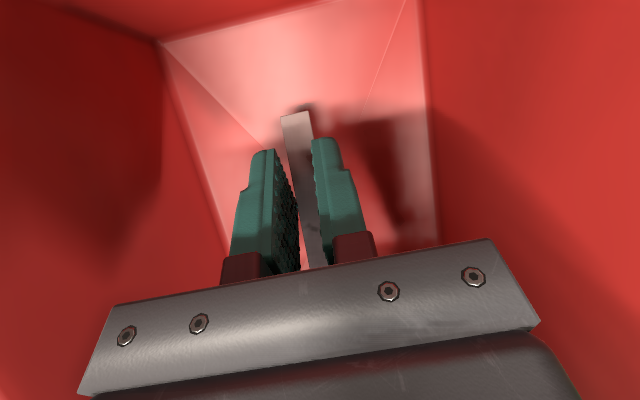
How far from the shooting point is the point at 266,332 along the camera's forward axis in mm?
60

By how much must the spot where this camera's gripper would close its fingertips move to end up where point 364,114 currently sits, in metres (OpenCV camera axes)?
(0.032, -0.037, 0.029)

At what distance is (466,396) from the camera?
4.6 cm

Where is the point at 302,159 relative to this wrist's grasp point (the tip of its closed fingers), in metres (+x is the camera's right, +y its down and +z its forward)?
(-0.001, -0.009, 0.012)

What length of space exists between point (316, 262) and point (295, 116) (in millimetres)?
74

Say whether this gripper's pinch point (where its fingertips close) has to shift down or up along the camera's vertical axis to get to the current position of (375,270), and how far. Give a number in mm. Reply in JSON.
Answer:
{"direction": "down", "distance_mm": 27}

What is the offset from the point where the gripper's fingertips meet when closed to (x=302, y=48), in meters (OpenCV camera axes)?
(-0.002, -0.069, 0.019)

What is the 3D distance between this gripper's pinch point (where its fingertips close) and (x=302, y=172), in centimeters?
1.2

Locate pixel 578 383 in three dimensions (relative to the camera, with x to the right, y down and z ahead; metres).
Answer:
(0.077, 0.054, 0.085)

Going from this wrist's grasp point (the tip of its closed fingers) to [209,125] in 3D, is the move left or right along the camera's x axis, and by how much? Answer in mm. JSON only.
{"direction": "left", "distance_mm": 56}

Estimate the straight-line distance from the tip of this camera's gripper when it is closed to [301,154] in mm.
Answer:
17

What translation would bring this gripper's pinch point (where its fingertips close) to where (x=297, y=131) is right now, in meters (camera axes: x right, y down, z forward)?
(-0.004, -0.023, 0.012)

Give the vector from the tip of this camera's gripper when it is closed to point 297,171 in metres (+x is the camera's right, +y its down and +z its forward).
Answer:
(-0.004, -0.003, 0.012)

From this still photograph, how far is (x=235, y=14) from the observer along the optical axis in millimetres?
141

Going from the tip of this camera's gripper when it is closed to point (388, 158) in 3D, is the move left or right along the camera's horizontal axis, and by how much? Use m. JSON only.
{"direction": "right", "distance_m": 0.048}

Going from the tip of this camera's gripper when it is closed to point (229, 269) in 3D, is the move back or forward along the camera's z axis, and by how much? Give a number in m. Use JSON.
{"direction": "back", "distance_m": 0.051}

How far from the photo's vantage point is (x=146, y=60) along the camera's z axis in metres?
0.141

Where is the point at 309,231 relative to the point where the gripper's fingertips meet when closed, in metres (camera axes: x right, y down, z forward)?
(0.002, 0.027, 0.011)
